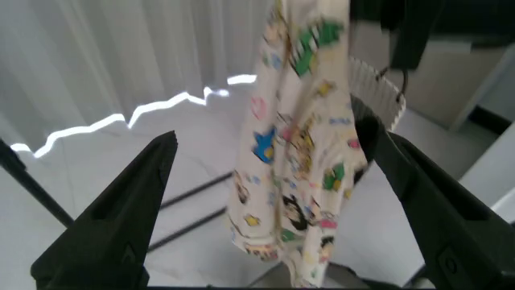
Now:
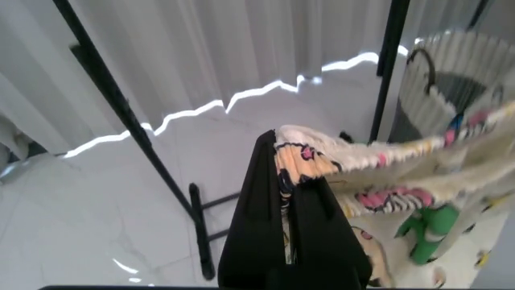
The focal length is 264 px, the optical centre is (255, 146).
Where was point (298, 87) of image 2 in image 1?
[206, 100]
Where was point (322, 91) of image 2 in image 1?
[230, 104]
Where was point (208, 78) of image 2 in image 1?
[104, 90]
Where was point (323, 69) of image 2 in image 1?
[229, 82]
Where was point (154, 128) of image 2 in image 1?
[33, 149]
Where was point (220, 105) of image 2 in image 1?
[121, 119]
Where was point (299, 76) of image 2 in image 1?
[206, 89]
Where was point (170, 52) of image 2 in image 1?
[54, 60]
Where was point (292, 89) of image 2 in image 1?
[200, 101]
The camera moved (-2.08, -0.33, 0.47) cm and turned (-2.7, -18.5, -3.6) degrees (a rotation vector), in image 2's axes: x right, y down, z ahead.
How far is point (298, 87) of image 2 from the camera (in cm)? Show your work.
Same point in image 1: (206, 100)
Lens distortion: small
With the camera's turn undone = (206, 100) rotated by (2.7, 18.5, 3.6) degrees = (295, 87)
Shift in x = 295 - 298 = -3 px, too small to triangulate
Estimated depth ≈ 156.1 cm
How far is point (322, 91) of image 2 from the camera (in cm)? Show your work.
Same point in image 1: (230, 104)
Lens distortion: small
With the camera's turn undone = (230, 104) rotated by (2.7, 18.5, 3.6) degrees = (320, 91)
Shift in x = 320 - 322 = -2 px, too small to triangulate
Estimated depth ≈ 151.3 cm
